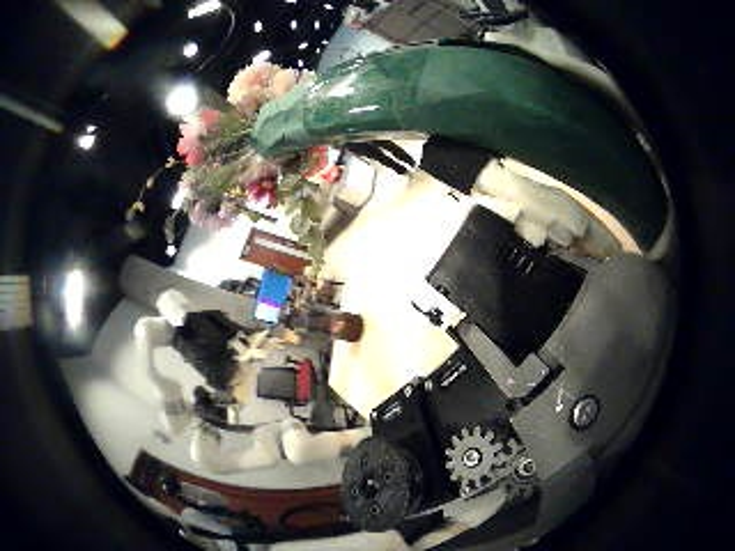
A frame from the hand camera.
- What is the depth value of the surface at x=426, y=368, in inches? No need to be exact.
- 15 in
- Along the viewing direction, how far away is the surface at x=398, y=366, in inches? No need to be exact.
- 18 in
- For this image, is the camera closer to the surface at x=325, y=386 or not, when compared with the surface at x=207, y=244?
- Yes
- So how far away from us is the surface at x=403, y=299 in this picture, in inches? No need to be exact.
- 21 in
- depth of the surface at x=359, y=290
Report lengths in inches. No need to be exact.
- 32 in
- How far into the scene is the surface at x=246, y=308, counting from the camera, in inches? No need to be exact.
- 93 in
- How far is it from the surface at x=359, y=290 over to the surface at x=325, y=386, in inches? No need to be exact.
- 83 in
